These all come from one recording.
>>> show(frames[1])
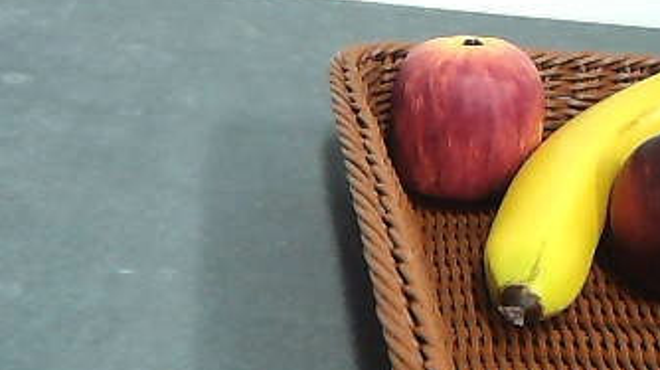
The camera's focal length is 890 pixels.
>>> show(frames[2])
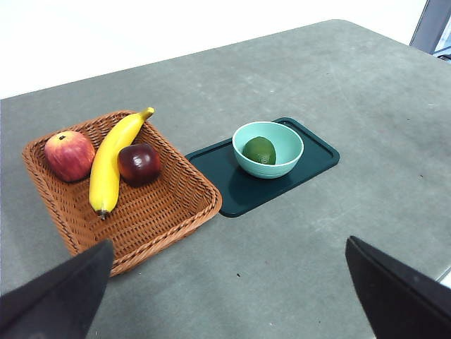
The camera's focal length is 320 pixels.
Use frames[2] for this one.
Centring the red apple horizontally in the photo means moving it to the right.
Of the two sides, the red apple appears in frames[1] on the right.
